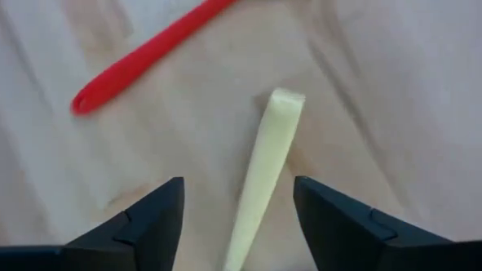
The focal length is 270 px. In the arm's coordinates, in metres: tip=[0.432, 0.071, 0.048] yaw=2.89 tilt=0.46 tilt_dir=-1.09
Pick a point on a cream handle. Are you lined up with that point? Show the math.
Cream handle: pixel (266, 163)
Spot straight below the gripper: (263, 177)
Gap right in the picture ≈ 0.001 m
Gap up in the picture ≈ 0.008 m
Picture right, in the arm's axes = (cos(yaw), sin(yaw)) = (cos(2.89), sin(2.89)) = (-0.969, 0.249)
Picture up, in the arm's axes = (-sin(yaw), cos(yaw)) = (-0.249, -0.969)
Move = gap right × picture right + gap up × picture up = 0.001 × (-0.969, 0.249) + 0.008 × (-0.249, -0.969) = (-0.003, -0.008) m
Target = tip + move = (0.432, 0.071) + (-0.003, -0.008) = (0.429, 0.063) m
Distance to move = √((-0.003)² + (-0.008)²) = 0.009 m
Lined up (within 0.02 m)? 0.009 < 0.02, so yes
